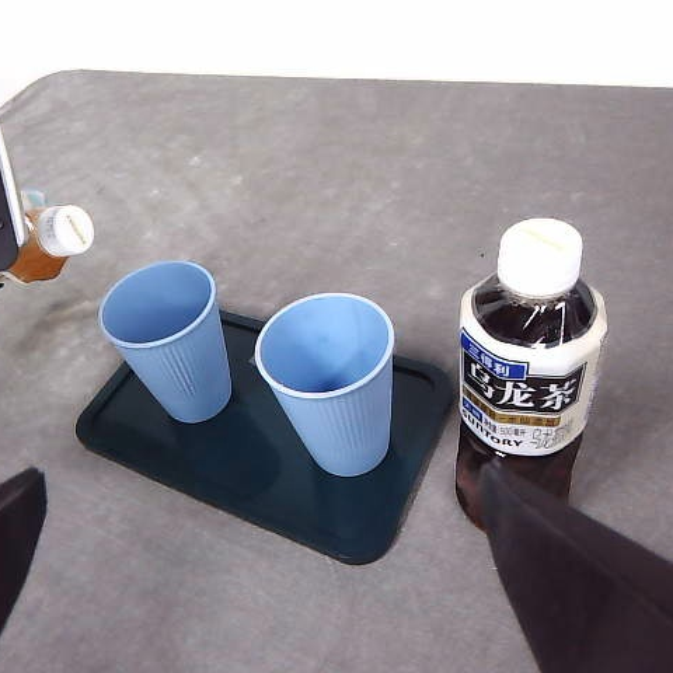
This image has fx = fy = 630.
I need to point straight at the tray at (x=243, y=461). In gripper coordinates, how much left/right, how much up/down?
left: 1.4 centimetres, down: 17.6 centimetres
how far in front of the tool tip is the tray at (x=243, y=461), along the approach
28.3 centimetres
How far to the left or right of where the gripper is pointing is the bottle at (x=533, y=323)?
right: 11.1 centimetres
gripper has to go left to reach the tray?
yes
